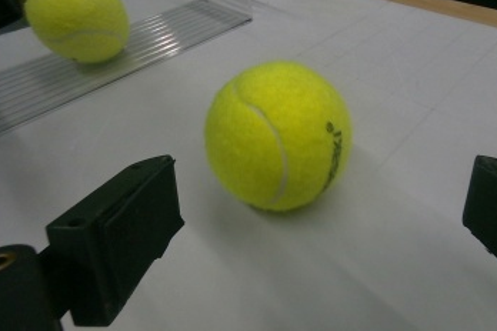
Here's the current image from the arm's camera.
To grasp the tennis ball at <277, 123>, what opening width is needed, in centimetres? 6.2
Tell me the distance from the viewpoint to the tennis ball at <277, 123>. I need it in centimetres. 11.4
